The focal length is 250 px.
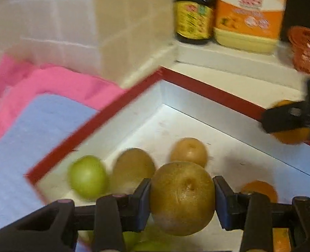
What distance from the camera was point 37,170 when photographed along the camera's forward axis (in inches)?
9.42

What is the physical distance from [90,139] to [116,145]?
0.151 ft

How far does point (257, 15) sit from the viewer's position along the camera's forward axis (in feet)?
1.446

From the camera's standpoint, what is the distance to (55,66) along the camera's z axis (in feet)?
1.313

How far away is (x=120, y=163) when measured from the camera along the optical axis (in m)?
0.252

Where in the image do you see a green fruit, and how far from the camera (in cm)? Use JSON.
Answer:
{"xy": [88, 176], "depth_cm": 25.4}

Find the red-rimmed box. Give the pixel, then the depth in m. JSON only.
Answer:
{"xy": [208, 93], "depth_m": 0.299}

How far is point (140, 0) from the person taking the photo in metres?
0.387

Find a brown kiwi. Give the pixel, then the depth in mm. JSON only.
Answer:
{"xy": [182, 198], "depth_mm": 121}

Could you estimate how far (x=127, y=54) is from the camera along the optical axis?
0.415 m

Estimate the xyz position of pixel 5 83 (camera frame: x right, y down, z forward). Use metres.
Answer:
(-0.268, -0.073, 0.390)

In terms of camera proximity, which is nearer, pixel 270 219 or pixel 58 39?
pixel 270 219

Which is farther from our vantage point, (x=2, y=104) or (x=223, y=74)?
(x=223, y=74)

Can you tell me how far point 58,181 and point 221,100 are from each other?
0.211m

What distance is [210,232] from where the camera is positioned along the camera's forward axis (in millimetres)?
233

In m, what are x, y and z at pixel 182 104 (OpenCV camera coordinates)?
(0.037, -0.030, 0.345)

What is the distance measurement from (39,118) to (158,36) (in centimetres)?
27.7

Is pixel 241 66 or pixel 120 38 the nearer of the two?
pixel 120 38

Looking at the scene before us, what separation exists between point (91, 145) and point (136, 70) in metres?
0.209

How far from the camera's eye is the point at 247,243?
0.064 m
